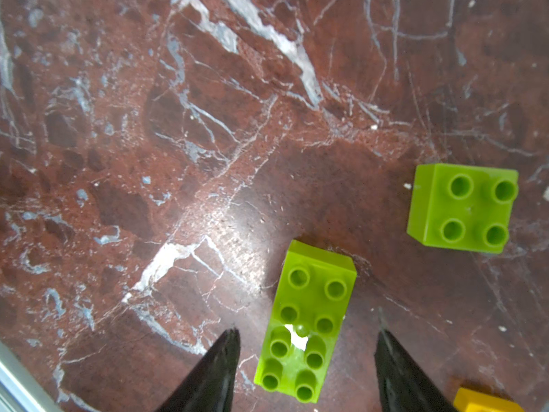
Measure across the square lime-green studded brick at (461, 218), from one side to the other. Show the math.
Physical size: about 3.2 cm
Opposite edges: (458, 249), (467, 166)
Apparent size = sqrt((467 - 458)^2 + (249 - 166)^2) = 83 px
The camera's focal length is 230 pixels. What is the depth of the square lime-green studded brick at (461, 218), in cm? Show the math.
Depth = focal length * physical size / apparent size = 230 * 3.2 / 83 = 8.9 cm
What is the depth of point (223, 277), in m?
0.125
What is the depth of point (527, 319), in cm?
11.6
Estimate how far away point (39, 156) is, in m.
0.123
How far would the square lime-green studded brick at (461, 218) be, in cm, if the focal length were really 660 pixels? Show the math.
Depth = focal length * physical size / apparent size = 660 * 3.2 / 83 = 25.4 cm
